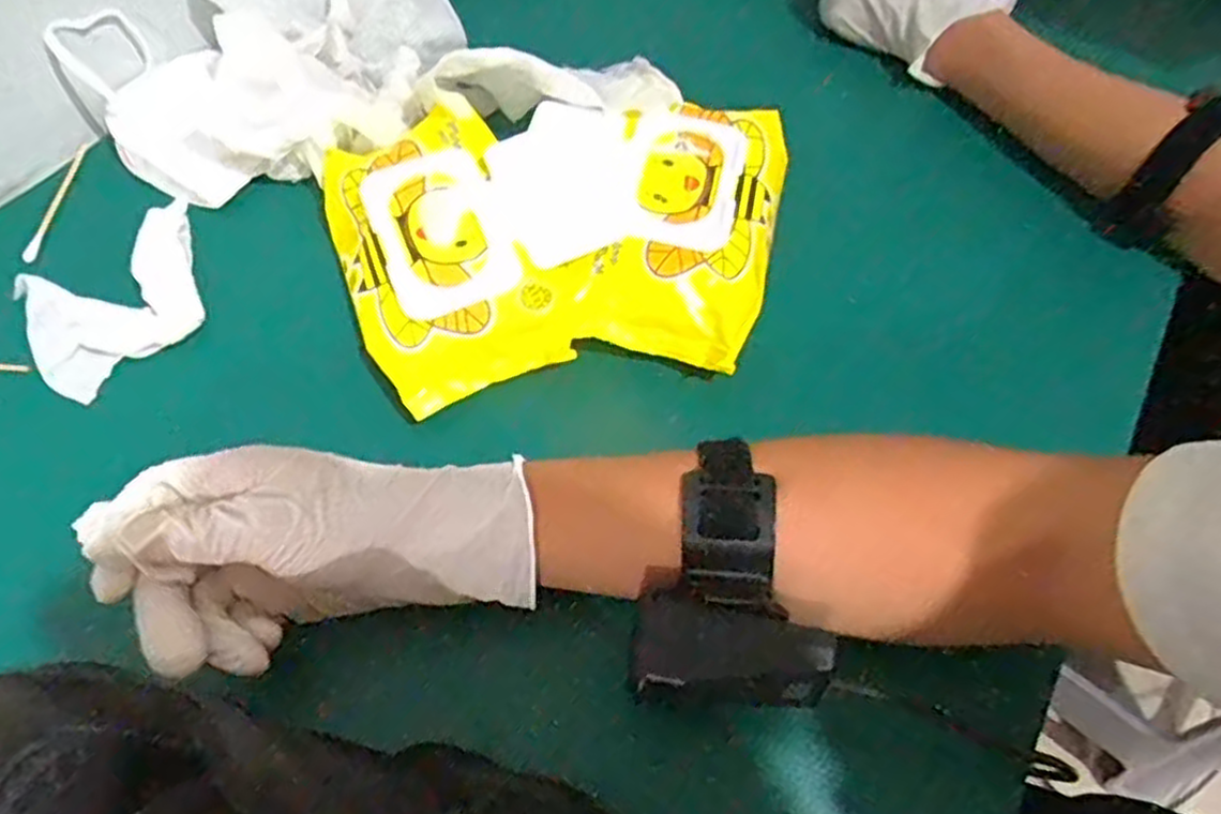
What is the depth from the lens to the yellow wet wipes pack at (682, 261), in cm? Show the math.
Edge pixels: (729, 110), (682, 362)
Actual size across the line of sight: about 13.9 cm
Apparent size = sqrt((729 - 682)^2 + (362 - 110)^2) = 256 px
Focal length: about 800 px
Depth = focal length * actual size / apparent size = 800 * 13.9 / 256 = 43.4 cm
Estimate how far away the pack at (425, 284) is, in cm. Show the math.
Edge pixels: (334, 148), (433, 414)
Actual size across the line of sight: about 15.1 cm
Apparent size = sqrt((433 - 334)^2 + (414 - 148)^2) = 284 px
Depth = focal length * actual size / apparent size = 800 * 15.1 / 284 = 42.5 cm
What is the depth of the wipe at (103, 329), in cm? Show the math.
Edge pixels: (28, 347), (192, 264)
Actual size across the line of sight: about 9.6 cm
Apparent size = sqrt((192 - 28)^2 + (347 - 264)^2) = 184 px
Depth = focal length * actual size / apparent size = 800 * 9.6 / 184 = 41.7 cm
